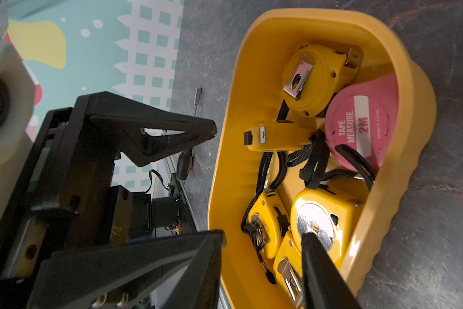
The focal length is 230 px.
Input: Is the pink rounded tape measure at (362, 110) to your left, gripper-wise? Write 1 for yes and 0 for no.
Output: 0
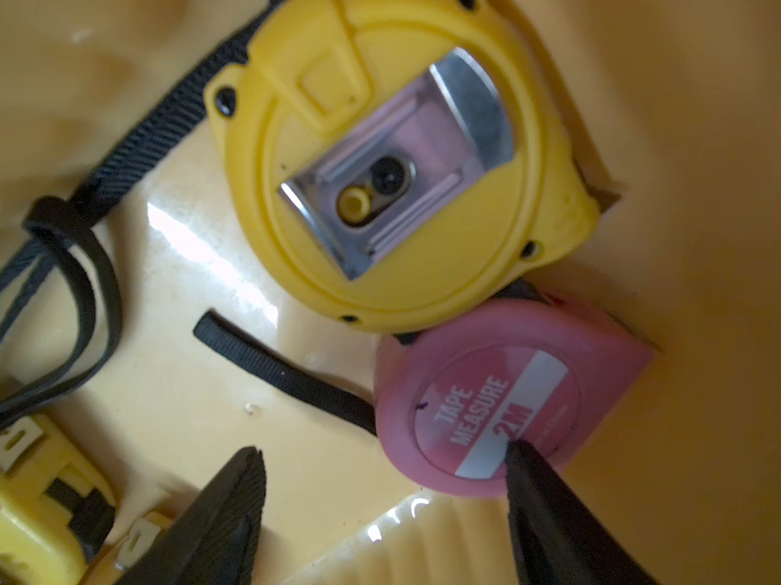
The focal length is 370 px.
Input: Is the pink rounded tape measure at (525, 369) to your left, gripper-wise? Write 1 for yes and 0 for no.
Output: 0
